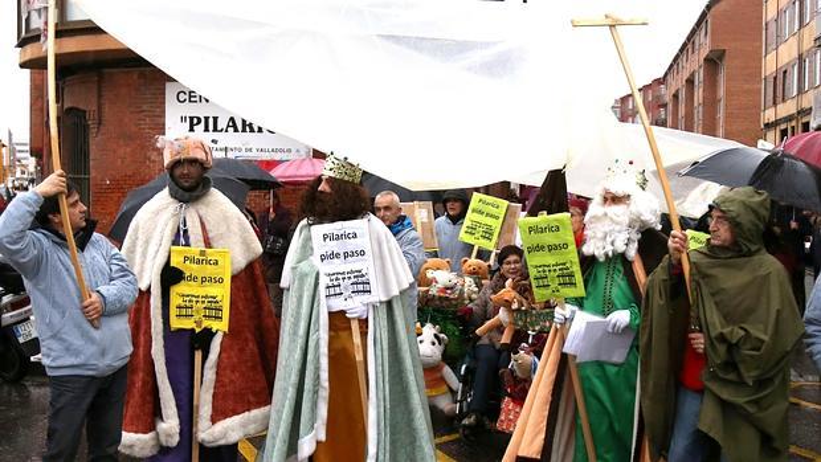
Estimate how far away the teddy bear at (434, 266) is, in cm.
746.7
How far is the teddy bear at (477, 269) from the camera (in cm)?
754.3
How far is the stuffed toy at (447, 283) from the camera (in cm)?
718.8
